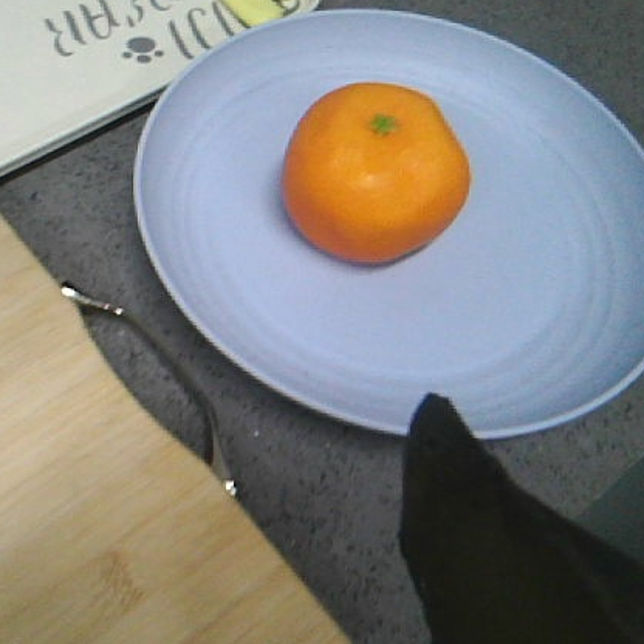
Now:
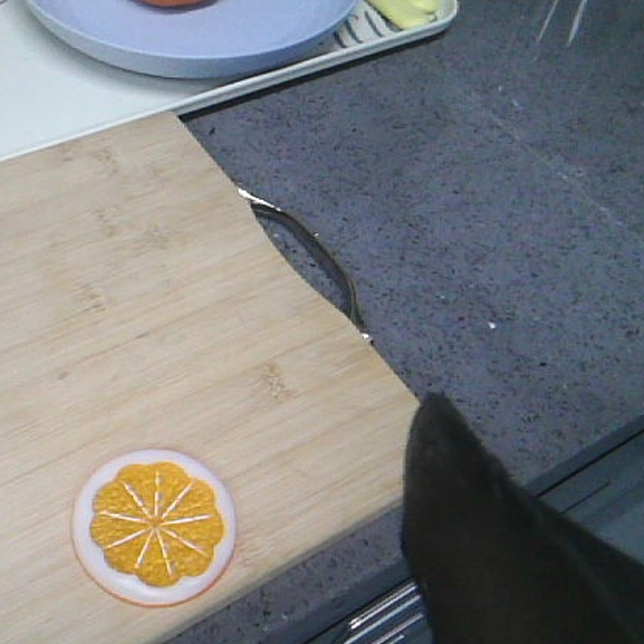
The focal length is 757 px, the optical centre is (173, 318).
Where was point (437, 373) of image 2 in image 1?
[318, 513]
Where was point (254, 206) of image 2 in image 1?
[87, 312]
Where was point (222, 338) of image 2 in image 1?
[50, 522]
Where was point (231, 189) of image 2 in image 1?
[55, 294]
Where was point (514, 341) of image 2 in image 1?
hidden
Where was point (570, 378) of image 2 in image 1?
hidden
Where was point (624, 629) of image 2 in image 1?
on the gripper
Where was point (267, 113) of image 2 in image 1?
[99, 163]
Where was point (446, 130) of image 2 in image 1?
hidden
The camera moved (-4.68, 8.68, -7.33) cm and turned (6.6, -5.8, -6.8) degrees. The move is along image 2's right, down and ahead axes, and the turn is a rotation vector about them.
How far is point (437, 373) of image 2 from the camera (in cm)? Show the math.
In image 1: (318, 513)
Lens distortion: small
Without the rotation = (318, 513) rotated by (-6.6, 5.8, 6.8) degrees = (375, 637)
Shift in y = 637 - 373 = 264 px
Pixels from centre = 637 - 318 = 319 px
Depth = (focal length * move down - pixels from centre * move ahead) / shift = (757 * 8.68 - 319 * (-7.33)) / 264 = (6570.76 - (-2338.27)) / 264 = 8909.03 / 264 = 33.7 cm
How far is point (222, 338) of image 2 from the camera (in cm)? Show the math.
In image 1: (50, 522)
Lens distortion: small
Without the rotation = (50, 522) rotated by (-6.6, 5.8, 6.8) degrees = (95, 603)
Shift in y = 603 - 338 = 265 px
Pixels from centre = 603 - 318 = 285 px
Depth = (focal length * move down - pixels from centre * move ahead) / shift = (757 * 8.68 - 285 * (-7.33)) / 265 = (6570.76 - (-2089.05)) / 265 = 8659.81 / 265 = 32.7 cm
